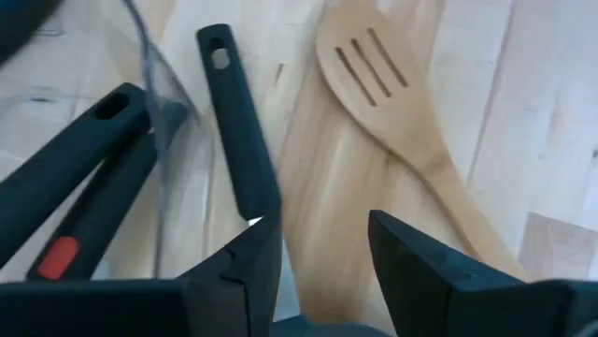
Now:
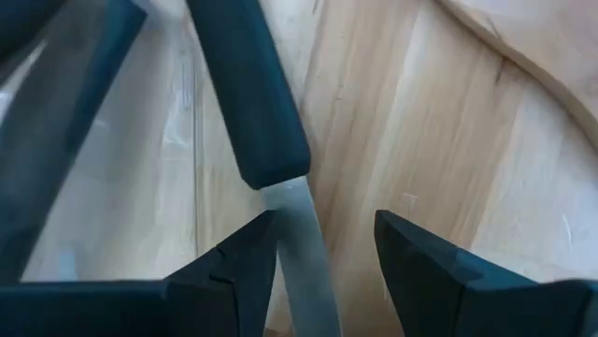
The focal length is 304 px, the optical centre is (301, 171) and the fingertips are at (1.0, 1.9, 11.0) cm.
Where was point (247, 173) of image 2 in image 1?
[242, 208]
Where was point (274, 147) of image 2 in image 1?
[259, 192]
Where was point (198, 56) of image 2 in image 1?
[215, 138]
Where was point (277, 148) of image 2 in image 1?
[261, 193]
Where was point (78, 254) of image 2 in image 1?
[112, 261]
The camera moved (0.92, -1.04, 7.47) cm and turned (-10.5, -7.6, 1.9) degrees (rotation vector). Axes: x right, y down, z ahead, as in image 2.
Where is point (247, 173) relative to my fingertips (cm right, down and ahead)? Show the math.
Match in image 1: (242, 208)
Lens distortion: small
With the camera's turn undone = (242, 208) rotated by (10.5, 7.6, -1.9) degrees = (284, 153)
Disparity in x = 284 − 247 = 37 px
Pixels from centre = 284 − 301 = -17 px
Depth = (focal length × move right − pixels from centre × move ahead) ÷ disparity = (304 × 0.92 − (-17) × 7.47) ÷ 37 = (279.68 − (-126.99)) ÷ 37 = 406.67 ÷ 37 = 11.0 cm
Right of the camera = (x − centre x) × depth ÷ focal length = (247 − 301) × 11.0 ÷ 304 = -2.0 cm
Down from the camera = (y − centre y) × depth ÷ focal length = (173 − 171) × 11.0 ÷ 304 = 0.1 cm
Offset = (right, down, depth) − fingertips = (-2.0, 0.1, 11.0) − (1.0, 1.9, 11.0) = (-3.0, -1.8, 0.0) cm
Would closing now pinch that exact spot? maybe
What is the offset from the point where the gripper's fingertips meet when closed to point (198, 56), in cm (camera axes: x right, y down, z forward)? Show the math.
Match in image 1: (215, 138)
Lens distortion: small
With the camera's turn undone = (215, 138) rotated by (10.5, 7.6, -1.9) degrees = (253, 84)
Disparity in x = 253 − 198 = 55 px
Pixels from centre = 253 − 301 = -48 px
Depth = (focal length × move right − pixels from centre × move ahead) ÷ disparity = (304 × 0.92 − (-48) × 7.47) ÷ 55 = (279.68 − (-358.56)) ÷ 55 = 638.24 ÷ 55 = 11.6 cm
Right of the camera = (x − centre x) × depth ÷ focal length = (198 − 301) × 11.6 ÷ 304 = -3.9 cm
Down from the camera = (y − centre y) × depth ÷ focal length = (56 − 171) × 11.6 ÷ 304 = -4.4 cm
Offset = (right, down, depth) − fingertips = (-3.9, -4.4, 11.6) − (1.0, 1.9, 11.0) = (-4.9, -6.3, 0.6) cm
Would closing now pinch that exact spot? no
